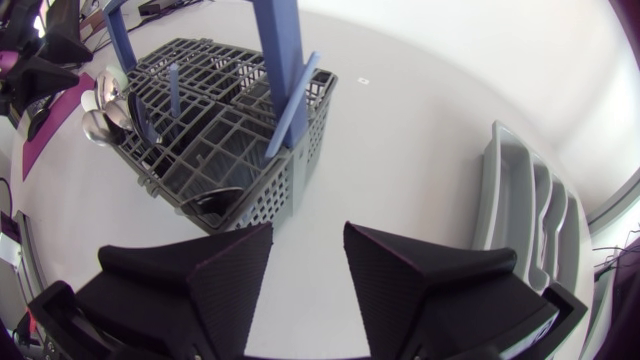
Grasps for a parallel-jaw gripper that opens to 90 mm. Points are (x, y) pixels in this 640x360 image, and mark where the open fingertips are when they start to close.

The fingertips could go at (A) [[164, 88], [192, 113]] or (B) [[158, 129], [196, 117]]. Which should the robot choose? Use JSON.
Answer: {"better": "A", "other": "misses"}

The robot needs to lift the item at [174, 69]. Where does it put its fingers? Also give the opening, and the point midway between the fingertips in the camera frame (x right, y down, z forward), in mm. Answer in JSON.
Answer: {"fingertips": [[169, 93], [189, 104]], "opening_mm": 28, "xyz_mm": [-94, -50, 137]}

